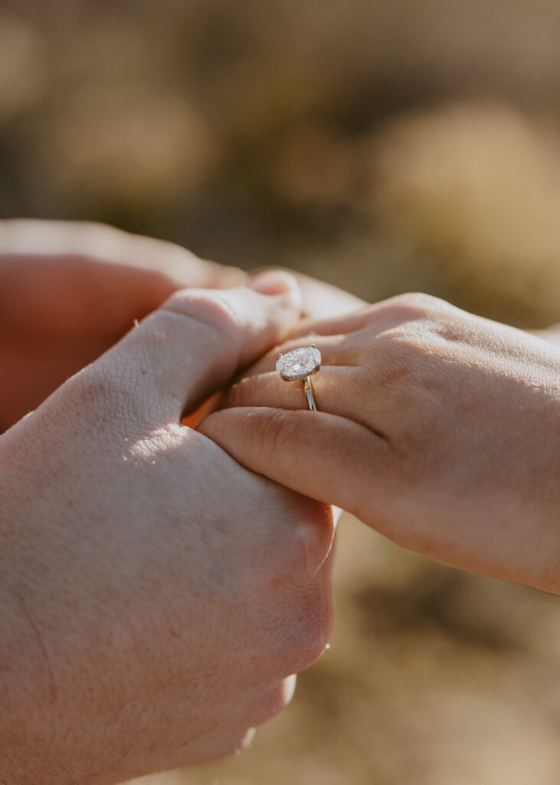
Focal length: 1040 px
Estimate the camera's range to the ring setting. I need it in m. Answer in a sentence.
Seen from the camera, the ring setting lies at a depth of 0.241m.
